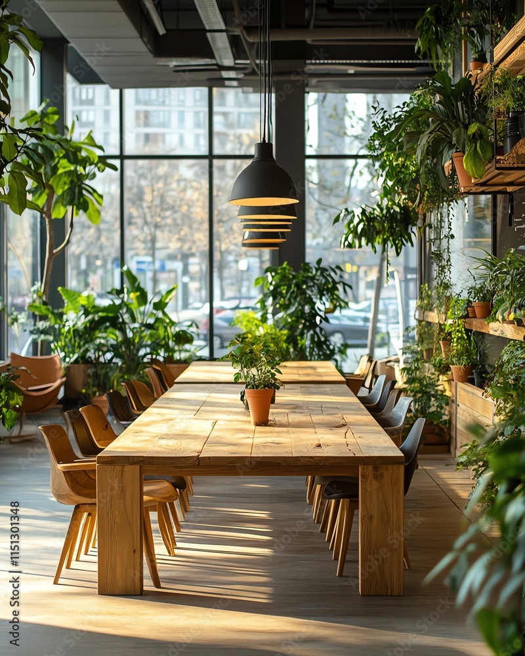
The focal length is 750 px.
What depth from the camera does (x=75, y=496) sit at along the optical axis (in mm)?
3674

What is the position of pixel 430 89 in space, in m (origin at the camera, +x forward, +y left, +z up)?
(5.21, -1.16, 1.65)

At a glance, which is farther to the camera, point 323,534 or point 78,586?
point 323,534

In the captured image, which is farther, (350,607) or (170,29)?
(170,29)

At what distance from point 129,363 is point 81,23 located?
380 cm

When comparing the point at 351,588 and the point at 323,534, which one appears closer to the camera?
the point at 351,588

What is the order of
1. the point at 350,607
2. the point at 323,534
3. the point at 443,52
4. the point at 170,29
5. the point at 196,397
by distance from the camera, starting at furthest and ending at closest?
the point at 170,29, the point at 443,52, the point at 196,397, the point at 323,534, the point at 350,607

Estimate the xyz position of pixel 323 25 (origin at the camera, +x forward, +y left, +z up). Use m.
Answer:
(8.60, -0.70, 3.46)

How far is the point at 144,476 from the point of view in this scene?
4.20m

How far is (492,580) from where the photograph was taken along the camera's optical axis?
3.43 ft

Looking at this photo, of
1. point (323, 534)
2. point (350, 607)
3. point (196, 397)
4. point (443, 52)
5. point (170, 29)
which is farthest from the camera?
point (170, 29)

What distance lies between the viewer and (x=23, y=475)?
621 centimetres

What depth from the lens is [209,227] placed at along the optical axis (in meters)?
10.2

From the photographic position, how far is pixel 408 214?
26.9 feet

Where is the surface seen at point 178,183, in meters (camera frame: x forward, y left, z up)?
(10.23, 1.14, 1.96)

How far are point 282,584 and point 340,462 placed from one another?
80cm

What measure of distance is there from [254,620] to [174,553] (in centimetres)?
104

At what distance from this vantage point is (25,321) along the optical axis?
385 inches

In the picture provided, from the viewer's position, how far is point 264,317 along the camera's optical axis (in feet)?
30.0

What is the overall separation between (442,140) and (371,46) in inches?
169

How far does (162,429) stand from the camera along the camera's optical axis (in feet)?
13.5

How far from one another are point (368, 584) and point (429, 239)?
5691 mm

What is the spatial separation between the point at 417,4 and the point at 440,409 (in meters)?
4.86
